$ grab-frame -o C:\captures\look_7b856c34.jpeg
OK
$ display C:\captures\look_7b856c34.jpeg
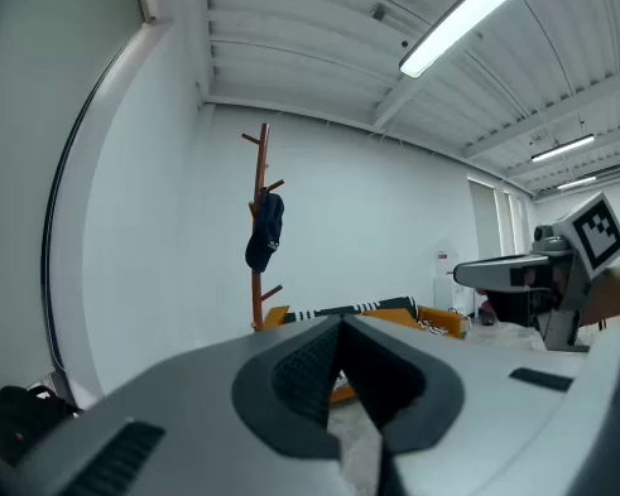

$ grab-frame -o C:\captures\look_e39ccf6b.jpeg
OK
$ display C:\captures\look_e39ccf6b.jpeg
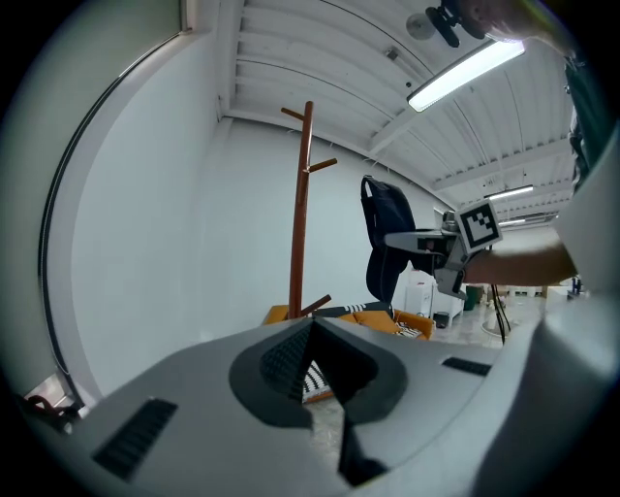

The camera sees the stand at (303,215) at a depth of 36cm.
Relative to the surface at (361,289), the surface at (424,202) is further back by 74cm.
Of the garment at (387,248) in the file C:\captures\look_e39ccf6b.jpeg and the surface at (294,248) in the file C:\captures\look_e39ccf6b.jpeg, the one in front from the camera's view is the garment at (387,248) in the file C:\captures\look_e39ccf6b.jpeg.
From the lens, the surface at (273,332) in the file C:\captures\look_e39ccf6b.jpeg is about 8cm away.
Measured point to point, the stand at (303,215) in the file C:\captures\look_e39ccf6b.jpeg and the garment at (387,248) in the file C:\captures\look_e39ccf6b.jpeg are 21cm apart.
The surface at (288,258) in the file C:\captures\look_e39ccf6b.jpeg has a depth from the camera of 140cm.
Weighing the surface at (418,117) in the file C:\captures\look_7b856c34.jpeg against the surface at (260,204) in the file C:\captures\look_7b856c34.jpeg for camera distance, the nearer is the surface at (260,204) in the file C:\captures\look_7b856c34.jpeg.
